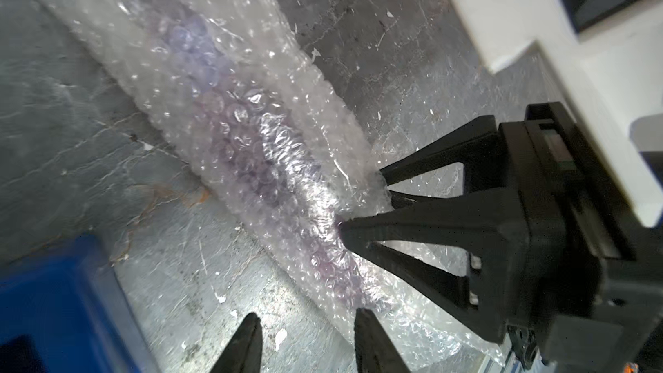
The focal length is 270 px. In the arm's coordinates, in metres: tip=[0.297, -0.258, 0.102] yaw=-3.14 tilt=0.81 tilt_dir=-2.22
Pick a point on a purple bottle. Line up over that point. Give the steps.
Purple bottle: at (241, 132)
Spot straight below the gripper: (231, 283)
Offset right in the picture ≈ -0.013 m (measured parallel to the ground, though from here the point appears right of the landing spot)
Offset up in the picture ≈ 0.075 m
Picture right, in the arm's axes = (cos(yaw), sin(yaw)) = (cos(-3.14), sin(-3.14)) = (-1.000, -0.002)
Picture up, in the arm's axes = (-sin(yaw), cos(yaw)) = (0.002, -1.000)
Move = offset right * picture right + offset up * picture up = -0.013 * (-1.000, -0.002) + 0.075 * (0.002, -1.000) = (0.013, -0.075) m
New position = tip + move = (0.297, -0.258) + (0.013, -0.075) = (0.310, -0.333) m
Distance to move = sqrt(0.013^2 + (-0.075)^2) = 0.076 m
Lined up to begin with (within 0.02 m)? 0.076 >= 0.02, so no
